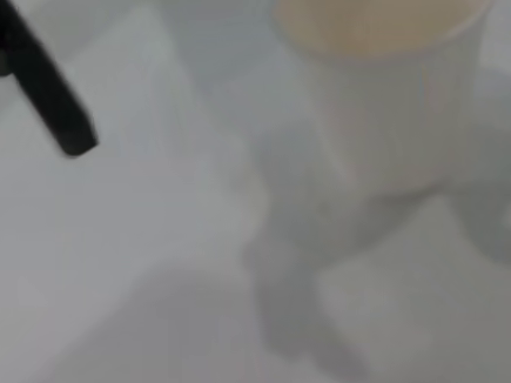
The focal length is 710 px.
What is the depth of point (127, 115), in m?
0.360
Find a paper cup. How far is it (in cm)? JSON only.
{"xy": [399, 130], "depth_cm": 25.4}
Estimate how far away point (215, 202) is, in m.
0.311
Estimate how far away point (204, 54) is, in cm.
37.3
